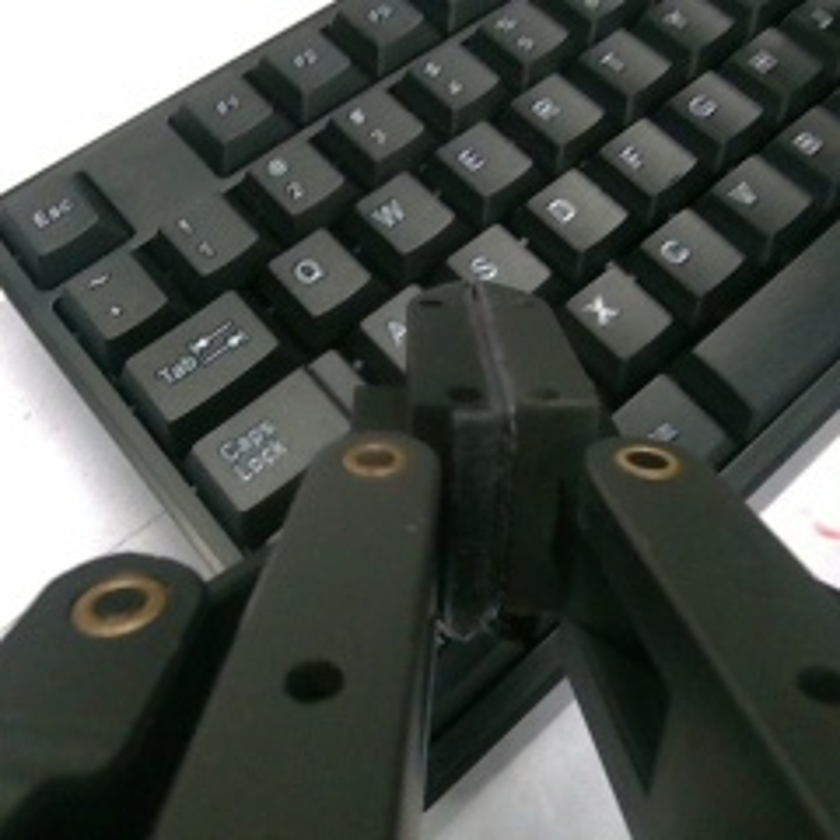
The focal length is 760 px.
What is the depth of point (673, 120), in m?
0.144
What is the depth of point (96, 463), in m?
0.136
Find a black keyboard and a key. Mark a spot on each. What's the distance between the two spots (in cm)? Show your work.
Black keyboard: at (743, 173), depth ≈ 13.7 cm
Key: at (57, 225), depth ≈ 13.1 cm
Gap in the image plane ≈ 12.2 cm
Depth gap = 13.7 − 13.1 = 0.6 cm
Total distance = √(gap in the image plane² + depth gap²) = √(12.2² + 0.6²) = 12.2 cm
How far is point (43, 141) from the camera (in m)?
0.166
